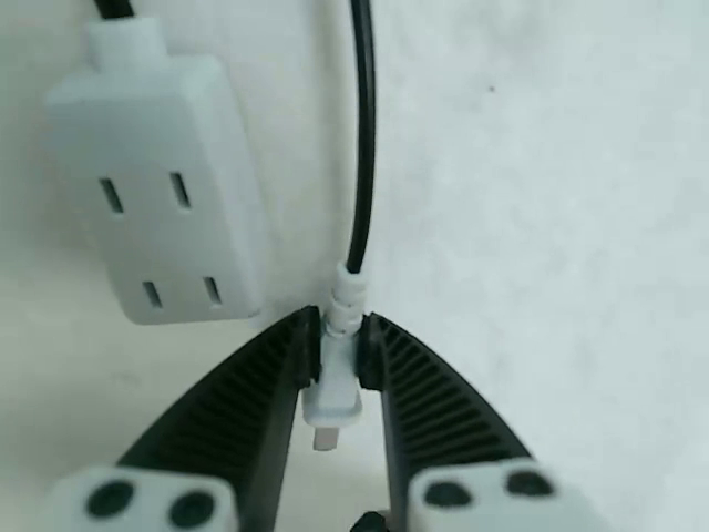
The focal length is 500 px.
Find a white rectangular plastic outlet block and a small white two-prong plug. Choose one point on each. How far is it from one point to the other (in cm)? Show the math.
White rectangular plastic outlet block: at (166, 188), depth ≈ 9.3 cm
Small white two-prong plug: at (330, 389), depth ≈ 13.0 cm
Gap in the image plane ≈ 5.4 cm
Depth gap = 13.0 - 9.3 = 3.7 cm
Straight-line distance = √(gap in the image plane² + depth gap²) = √(5.4² + 3.7²) = 6.5 cm
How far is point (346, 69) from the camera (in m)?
0.097
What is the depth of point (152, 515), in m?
0.067
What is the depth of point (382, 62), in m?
0.096
